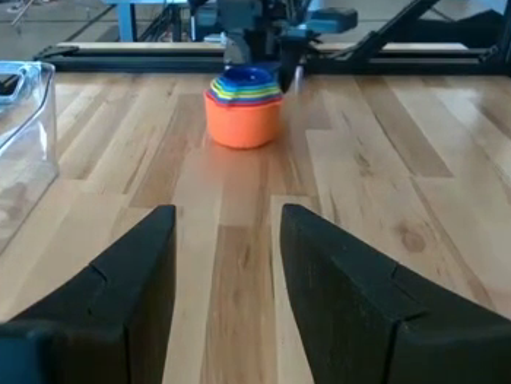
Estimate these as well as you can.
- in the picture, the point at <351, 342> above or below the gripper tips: below
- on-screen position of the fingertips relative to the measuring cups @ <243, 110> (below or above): below
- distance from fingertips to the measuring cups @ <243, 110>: 0.40 m
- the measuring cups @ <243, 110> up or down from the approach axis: down
